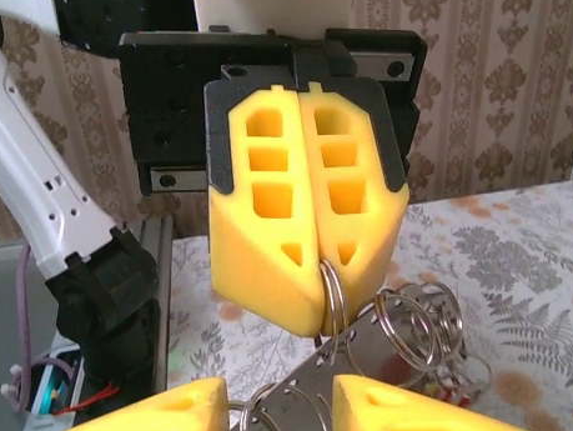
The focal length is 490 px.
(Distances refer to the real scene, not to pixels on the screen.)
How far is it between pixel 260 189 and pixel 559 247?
2.075 ft

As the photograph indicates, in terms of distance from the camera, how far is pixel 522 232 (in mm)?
674

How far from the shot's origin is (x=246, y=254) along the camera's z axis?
11.4 cm

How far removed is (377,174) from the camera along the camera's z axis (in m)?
0.125

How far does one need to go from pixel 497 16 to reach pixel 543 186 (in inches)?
10.82

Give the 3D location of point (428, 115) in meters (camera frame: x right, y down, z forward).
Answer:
(0.226, -0.159, 0.779)

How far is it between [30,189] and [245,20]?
0.989ft

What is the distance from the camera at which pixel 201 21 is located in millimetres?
166

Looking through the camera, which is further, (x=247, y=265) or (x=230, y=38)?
(x=230, y=38)

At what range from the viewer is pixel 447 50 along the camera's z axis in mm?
733

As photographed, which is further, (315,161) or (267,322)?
(267,322)

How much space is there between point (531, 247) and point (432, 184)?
23.2cm

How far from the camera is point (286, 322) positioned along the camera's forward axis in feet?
0.381

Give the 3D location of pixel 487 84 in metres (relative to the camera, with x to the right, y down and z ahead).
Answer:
(0.317, -0.207, 0.773)

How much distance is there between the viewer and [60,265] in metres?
0.397

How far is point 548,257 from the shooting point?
0.622 m

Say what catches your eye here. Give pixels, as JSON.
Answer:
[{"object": "keyring", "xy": [415, 319]}]

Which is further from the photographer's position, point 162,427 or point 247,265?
point 247,265
